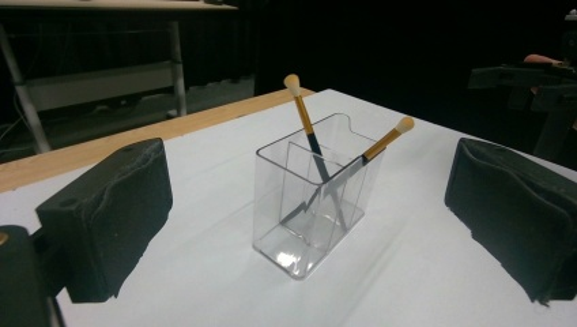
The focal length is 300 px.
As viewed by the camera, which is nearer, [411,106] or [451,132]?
[451,132]

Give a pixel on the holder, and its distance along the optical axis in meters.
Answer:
(300, 236), 0.231 meters

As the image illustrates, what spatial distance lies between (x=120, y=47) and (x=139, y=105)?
0.448m

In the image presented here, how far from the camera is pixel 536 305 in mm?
253

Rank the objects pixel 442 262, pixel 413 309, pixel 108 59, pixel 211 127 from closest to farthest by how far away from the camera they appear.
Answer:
pixel 413 309 < pixel 442 262 < pixel 211 127 < pixel 108 59

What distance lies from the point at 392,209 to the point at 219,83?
249.8 cm

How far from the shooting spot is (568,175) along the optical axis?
1.505ft

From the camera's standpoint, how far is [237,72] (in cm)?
268.5

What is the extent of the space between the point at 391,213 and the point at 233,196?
0.183 metres

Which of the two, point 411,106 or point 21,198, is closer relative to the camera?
point 21,198

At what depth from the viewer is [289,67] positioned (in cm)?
139.9

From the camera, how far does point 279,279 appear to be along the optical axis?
9.89 inches

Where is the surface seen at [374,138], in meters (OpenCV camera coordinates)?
(0.150, -0.044, 0.513)

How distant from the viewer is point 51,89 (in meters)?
1.370

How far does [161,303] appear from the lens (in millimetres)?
223

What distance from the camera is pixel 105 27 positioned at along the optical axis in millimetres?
1635

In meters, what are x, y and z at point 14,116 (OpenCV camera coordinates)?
(-1.304, -0.224, 1.393)

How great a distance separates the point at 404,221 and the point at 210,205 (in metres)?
0.218
